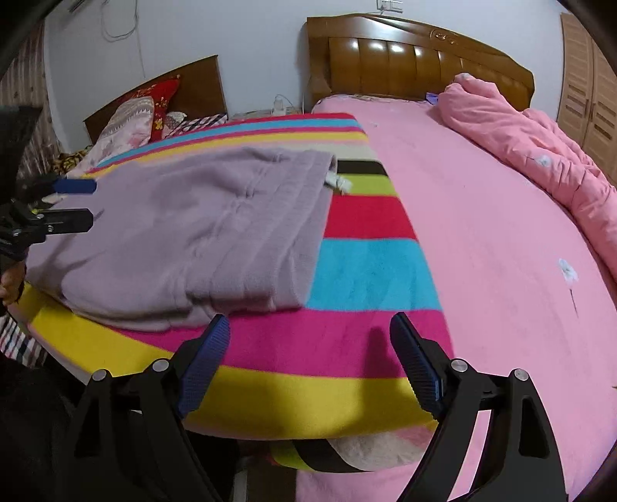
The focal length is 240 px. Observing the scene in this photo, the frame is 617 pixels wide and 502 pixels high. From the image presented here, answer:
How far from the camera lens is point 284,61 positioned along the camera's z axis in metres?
1.197

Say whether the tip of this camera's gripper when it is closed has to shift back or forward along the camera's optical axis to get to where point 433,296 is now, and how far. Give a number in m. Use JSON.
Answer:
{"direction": "forward", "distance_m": 0.022}

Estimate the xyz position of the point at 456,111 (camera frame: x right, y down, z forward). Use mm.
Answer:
(596, -582, 704)

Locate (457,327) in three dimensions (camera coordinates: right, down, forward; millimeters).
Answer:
(168, 84, 226)

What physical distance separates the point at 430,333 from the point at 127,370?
203 millimetres

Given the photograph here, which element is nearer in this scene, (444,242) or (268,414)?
(268,414)

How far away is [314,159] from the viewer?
23.6 cm

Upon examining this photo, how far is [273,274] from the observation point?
0.445ft

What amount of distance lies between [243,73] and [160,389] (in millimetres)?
1803

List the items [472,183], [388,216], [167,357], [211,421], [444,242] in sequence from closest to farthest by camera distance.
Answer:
[211,421]
[167,357]
[388,216]
[444,242]
[472,183]

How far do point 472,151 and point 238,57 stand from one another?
1.537 meters

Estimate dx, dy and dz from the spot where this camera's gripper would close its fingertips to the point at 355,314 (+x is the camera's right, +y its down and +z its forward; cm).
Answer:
(2.7, 0.1, 1.6)

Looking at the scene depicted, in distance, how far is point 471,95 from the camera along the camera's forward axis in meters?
0.637

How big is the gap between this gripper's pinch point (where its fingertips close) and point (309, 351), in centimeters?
1.9

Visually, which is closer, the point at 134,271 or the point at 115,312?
the point at 115,312

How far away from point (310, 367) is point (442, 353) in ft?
0.240

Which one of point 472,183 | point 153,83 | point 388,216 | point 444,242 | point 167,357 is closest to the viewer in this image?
point 167,357

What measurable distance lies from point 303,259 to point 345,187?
11.7 cm

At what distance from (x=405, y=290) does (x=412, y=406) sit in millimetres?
79

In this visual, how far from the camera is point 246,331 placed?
13.9 cm

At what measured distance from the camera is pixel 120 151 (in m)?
0.909

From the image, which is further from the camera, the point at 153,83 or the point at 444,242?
the point at 153,83

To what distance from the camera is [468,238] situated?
0.324 metres

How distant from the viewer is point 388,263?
0.174m

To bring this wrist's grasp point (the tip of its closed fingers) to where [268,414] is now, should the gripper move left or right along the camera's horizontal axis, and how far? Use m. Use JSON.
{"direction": "left", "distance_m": 0.023}

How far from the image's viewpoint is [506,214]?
1.210 feet

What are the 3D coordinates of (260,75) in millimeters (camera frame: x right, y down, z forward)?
(-347, -1223, 1266)
